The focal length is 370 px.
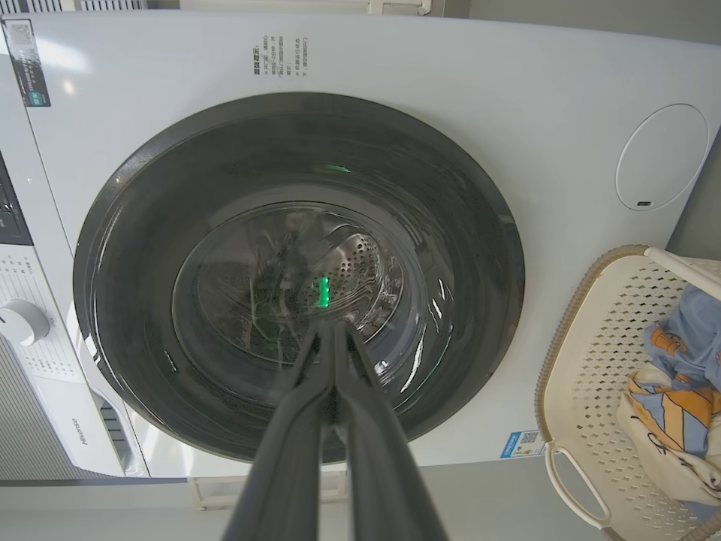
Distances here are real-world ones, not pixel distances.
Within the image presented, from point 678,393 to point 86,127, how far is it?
1.981ft

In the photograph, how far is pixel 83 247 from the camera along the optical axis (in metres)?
0.309

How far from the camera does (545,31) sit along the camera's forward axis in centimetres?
31.9

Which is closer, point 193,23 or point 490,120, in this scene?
point 193,23

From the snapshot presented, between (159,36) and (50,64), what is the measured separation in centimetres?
9.1

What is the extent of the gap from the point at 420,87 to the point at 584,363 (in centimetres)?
39.0

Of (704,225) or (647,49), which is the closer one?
(647,49)

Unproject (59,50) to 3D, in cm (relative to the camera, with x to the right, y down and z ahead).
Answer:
(-23.1, -17.0, 25.8)

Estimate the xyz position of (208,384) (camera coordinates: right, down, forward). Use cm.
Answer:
(-18.8, 14.1, 44.8)

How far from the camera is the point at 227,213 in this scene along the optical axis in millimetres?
359

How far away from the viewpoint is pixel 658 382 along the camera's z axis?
420mm

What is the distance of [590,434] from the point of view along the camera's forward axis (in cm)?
49.0

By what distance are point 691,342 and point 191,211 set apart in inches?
19.96

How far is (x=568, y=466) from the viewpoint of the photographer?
0.467 m

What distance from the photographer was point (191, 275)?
39.3 cm

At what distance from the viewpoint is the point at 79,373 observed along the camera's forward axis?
0.411m

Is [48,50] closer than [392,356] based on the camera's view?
Yes
